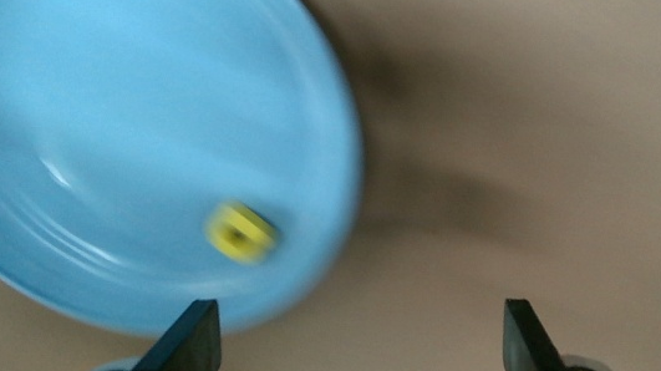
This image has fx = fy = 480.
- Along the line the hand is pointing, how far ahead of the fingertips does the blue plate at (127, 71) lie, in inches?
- 1.9 in
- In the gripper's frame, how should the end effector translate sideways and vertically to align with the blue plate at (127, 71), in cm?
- left 10.4 cm; up 8.2 cm
